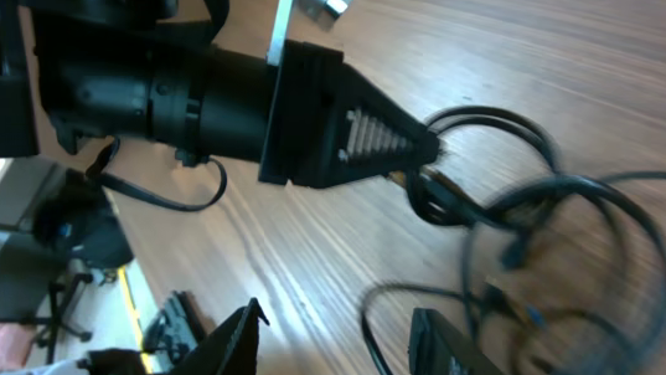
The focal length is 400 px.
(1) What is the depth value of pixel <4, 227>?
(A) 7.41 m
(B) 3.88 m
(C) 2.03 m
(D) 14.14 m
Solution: C
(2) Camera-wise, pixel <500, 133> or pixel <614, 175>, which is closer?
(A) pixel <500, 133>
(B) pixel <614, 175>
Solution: B
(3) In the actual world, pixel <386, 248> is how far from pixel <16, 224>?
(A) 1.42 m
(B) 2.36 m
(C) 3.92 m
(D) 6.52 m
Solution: B
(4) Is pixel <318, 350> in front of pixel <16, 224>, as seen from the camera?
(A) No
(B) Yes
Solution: B
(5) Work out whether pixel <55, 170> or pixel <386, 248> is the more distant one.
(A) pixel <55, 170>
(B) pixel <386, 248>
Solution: A
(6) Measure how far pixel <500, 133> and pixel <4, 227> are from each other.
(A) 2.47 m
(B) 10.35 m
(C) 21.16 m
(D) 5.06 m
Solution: A
